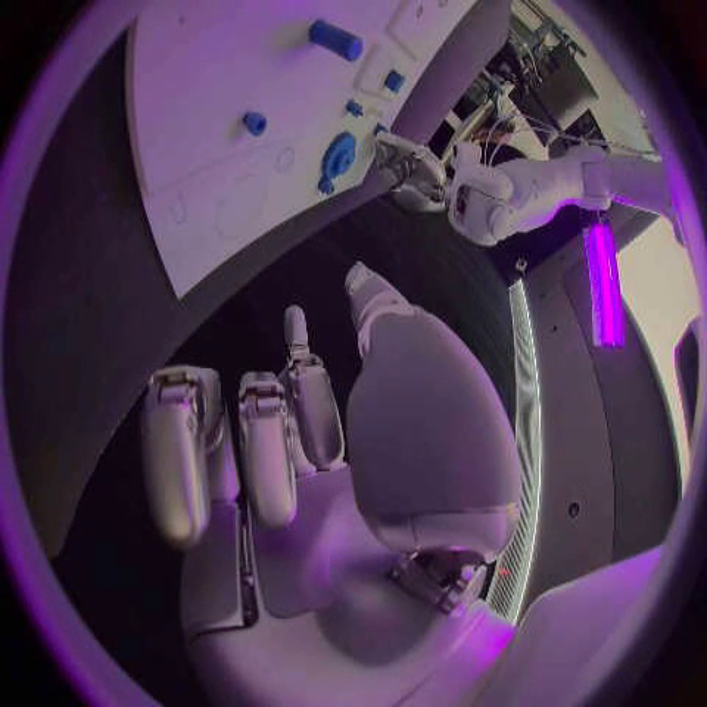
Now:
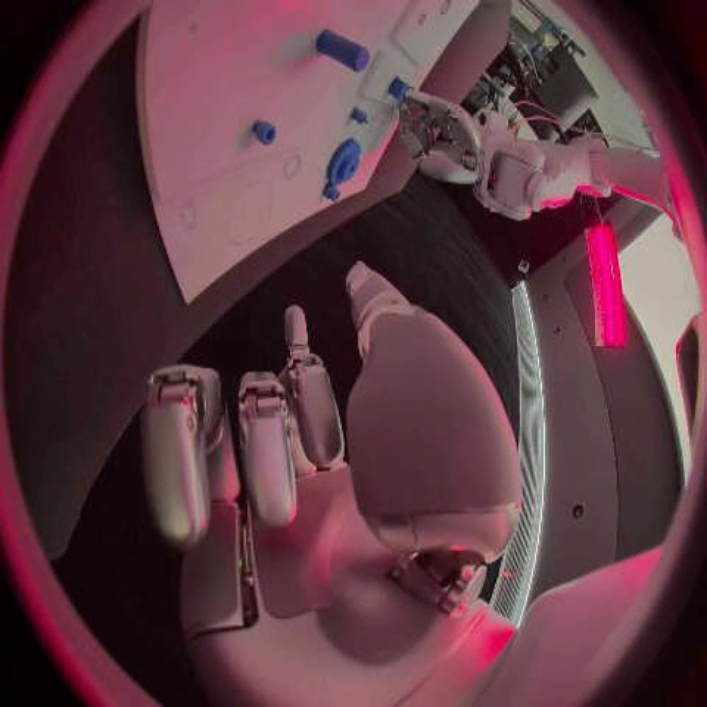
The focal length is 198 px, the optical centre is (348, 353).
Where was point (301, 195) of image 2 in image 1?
[295, 189]
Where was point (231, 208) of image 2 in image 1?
[222, 202]
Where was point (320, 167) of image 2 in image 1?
[314, 159]
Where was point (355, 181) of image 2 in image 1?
[351, 176]
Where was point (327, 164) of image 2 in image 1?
[322, 156]
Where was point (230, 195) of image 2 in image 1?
[220, 188]
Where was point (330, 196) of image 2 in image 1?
[325, 190]
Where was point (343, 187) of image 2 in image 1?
[338, 181]
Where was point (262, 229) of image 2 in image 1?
[255, 223]
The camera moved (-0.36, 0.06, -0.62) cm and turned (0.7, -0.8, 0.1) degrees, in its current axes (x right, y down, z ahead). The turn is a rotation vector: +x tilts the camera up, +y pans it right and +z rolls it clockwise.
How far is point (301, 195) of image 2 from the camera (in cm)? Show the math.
Match in image 1: (295, 189)
Lens distortion: too large to triangulate
Depth ≈ 22.6 cm
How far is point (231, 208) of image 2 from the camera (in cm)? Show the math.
Match in image 1: (222, 202)
Lens distortion: too large to triangulate
Depth ≈ 14.6 cm
